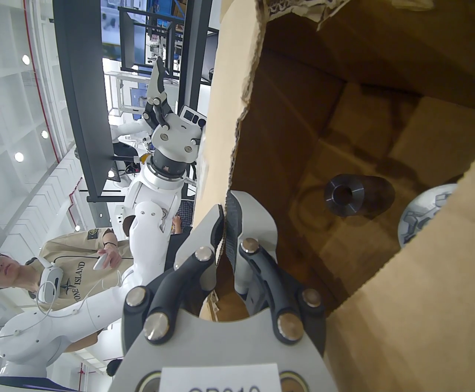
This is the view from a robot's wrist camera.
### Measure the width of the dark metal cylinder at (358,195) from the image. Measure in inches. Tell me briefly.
To fit around the dark metal cylinder at (358,195), the fingers should spread 1.4 inches.

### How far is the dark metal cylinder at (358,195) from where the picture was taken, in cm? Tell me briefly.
Measured from the camera, the dark metal cylinder at (358,195) is 14.6 centimetres away.

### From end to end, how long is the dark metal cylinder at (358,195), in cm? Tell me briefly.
Along its longest axis, the dark metal cylinder at (358,195) measures 6.3 centimetres.

